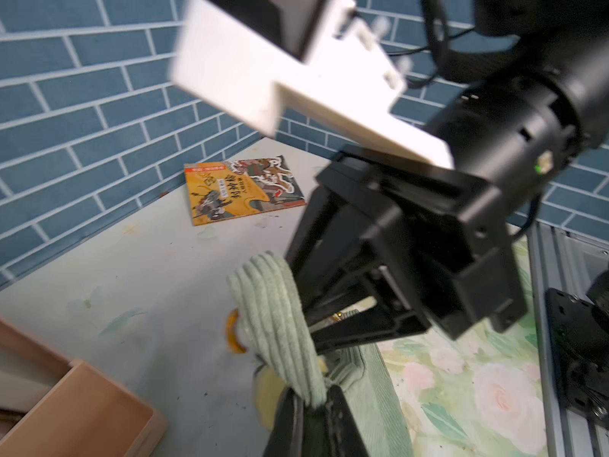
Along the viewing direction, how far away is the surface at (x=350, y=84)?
92 millimeters.
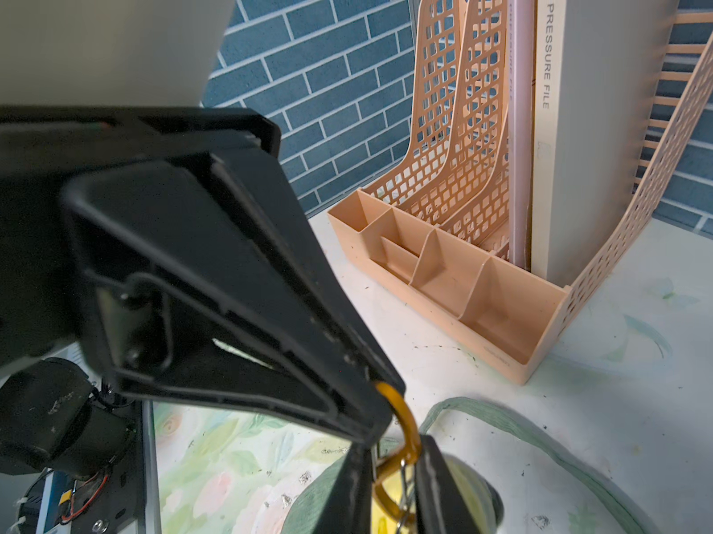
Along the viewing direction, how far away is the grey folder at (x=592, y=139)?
233 millimeters.
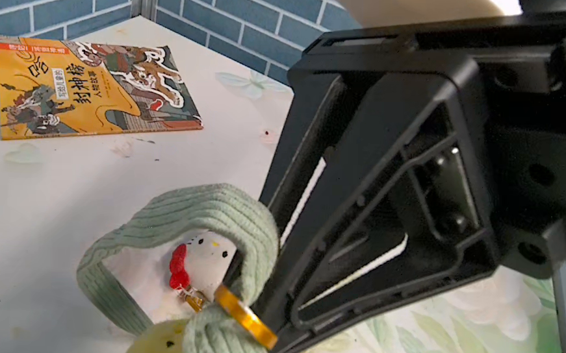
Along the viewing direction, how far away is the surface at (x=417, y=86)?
119 millimeters.
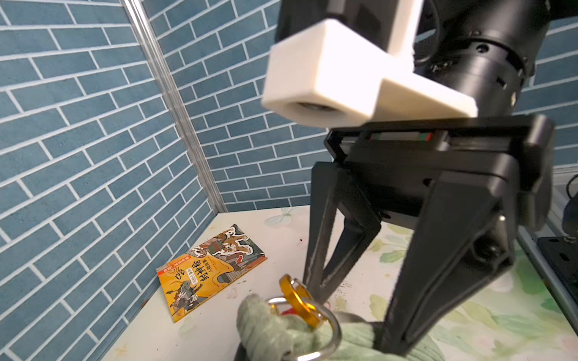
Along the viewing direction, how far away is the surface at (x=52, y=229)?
422 millimeters.
